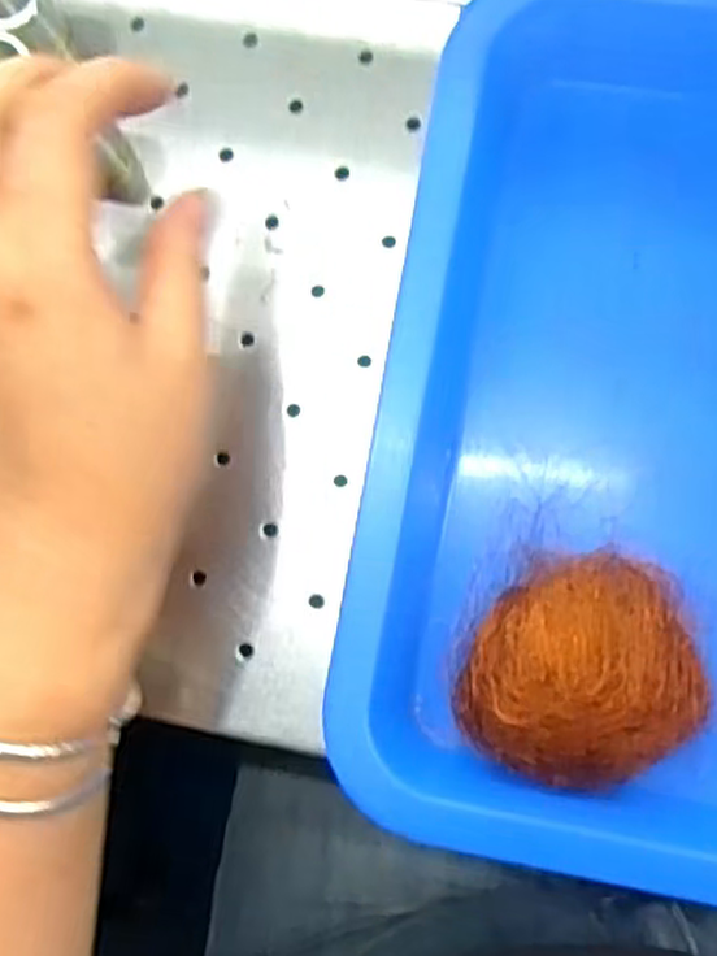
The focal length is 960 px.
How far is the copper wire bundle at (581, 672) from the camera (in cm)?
27.5
